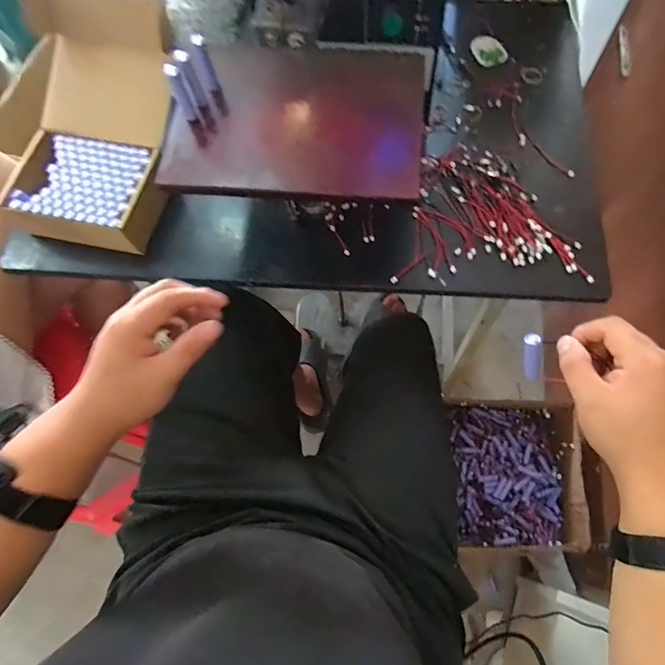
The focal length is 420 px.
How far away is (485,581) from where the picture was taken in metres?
0.927

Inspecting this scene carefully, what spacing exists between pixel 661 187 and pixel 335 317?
2.497 feet

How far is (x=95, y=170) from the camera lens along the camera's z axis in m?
0.582

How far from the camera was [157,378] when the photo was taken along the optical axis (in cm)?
33.7

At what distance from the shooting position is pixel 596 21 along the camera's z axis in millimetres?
1244

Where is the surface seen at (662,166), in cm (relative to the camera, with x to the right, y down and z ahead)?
(62.0, -30.4, 75.6)

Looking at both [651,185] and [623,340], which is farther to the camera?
[651,185]

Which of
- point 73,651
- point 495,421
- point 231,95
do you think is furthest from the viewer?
point 495,421

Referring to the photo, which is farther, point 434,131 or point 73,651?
point 434,131

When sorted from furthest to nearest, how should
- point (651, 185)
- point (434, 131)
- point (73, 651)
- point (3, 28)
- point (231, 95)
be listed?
point (3, 28) > point (651, 185) > point (434, 131) > point (231, 95) > point (73, 651)

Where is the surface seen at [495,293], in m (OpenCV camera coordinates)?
(0.217, -0.046, 0.536)

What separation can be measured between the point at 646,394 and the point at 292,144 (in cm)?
41.9

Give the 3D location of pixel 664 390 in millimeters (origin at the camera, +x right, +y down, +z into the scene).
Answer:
(234, 42, 266)

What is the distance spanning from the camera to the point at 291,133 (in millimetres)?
492

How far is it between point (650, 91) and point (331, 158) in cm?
78.8

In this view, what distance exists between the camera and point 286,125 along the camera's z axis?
0.494m

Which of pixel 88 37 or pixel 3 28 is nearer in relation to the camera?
pixel 88 37

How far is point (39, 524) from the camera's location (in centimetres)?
32.3

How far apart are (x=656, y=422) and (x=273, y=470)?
40.0cm

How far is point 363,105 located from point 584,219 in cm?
44.1

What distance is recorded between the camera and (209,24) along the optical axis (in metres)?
0.586

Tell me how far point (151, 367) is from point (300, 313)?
0.862m

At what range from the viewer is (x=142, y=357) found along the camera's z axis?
333mm
